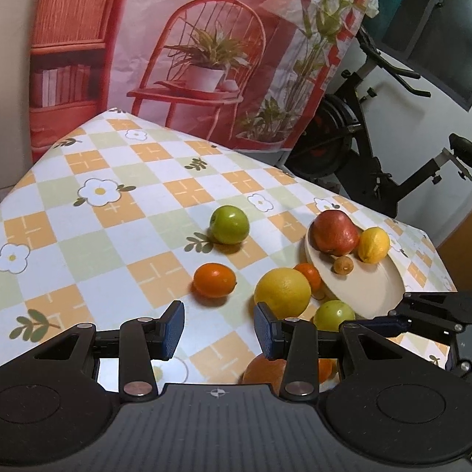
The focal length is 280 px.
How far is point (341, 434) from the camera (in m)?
0.042
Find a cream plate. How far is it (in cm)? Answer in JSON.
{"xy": [373, 290], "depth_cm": 36.9}
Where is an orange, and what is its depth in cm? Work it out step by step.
Location: (214, 280)
Opposite edges: (193, 277), (235, 284)
Span in the image = √((235 - 193)² + (284 - 277)²) = 43 px
Real span ≈ 4.2 cm
Distance = focal length · real span / span in the image = 280 · 4.2 / 43 = 27.3 cm
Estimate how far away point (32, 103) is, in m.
0.505
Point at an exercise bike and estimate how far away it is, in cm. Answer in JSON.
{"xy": [325, 151], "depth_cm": 134.8}
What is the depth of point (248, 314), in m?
0.279
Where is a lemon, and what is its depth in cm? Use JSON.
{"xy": [283, 289], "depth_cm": 25.0}
